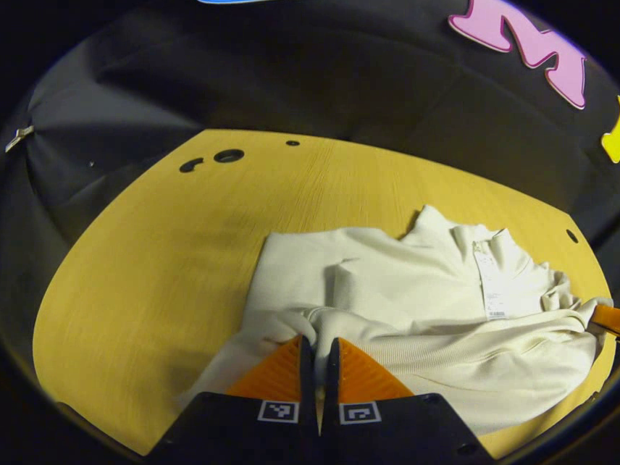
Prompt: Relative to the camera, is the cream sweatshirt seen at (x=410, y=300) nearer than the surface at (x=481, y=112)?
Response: yes

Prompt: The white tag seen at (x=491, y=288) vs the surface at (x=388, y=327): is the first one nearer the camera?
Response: no

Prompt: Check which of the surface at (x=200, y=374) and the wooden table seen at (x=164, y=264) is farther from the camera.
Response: wooden table seen at (x=164, y=264)

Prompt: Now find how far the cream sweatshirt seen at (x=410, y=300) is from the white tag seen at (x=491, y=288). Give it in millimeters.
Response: 117

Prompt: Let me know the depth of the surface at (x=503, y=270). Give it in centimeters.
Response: 21.3

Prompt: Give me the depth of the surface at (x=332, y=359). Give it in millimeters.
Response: 101

